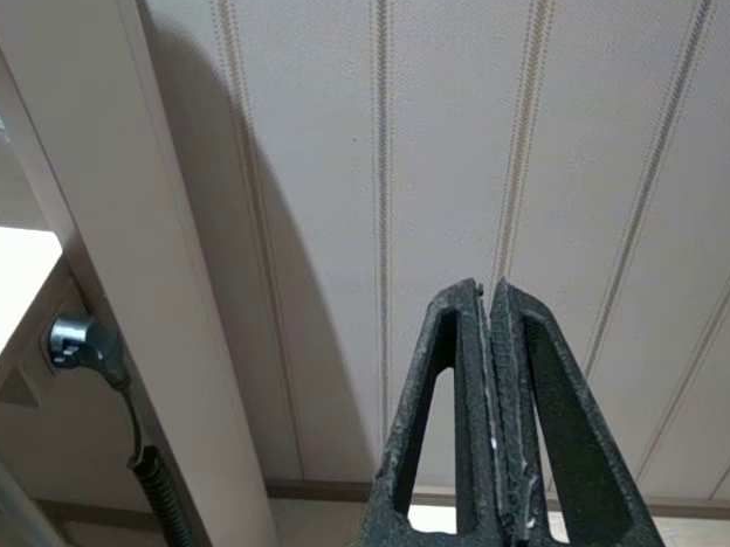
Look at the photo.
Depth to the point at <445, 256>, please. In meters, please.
0.711 meters
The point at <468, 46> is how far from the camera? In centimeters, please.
56.0 centimeters
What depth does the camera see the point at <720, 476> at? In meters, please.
0.917 meters
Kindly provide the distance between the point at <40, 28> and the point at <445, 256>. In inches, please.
15.8 inches
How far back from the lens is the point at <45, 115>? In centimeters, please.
41.4 centimeters
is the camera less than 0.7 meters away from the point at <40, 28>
Yes
